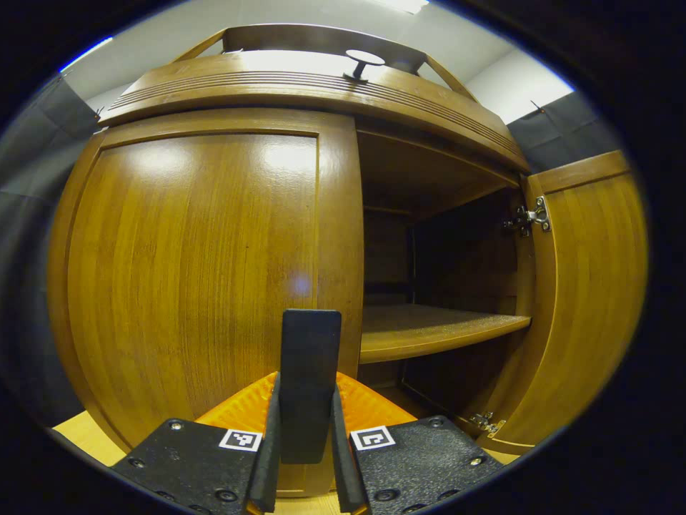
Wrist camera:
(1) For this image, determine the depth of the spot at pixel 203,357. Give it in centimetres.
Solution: 12 centimetres
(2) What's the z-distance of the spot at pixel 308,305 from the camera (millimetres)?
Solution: 144 millimetres
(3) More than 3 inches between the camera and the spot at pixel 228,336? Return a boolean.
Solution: true
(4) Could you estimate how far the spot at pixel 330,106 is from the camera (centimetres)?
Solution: 16 centimetres
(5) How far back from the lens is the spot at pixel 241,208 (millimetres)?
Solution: 138 millimetres
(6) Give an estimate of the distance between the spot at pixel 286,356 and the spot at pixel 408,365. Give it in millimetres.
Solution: 563 millimetres
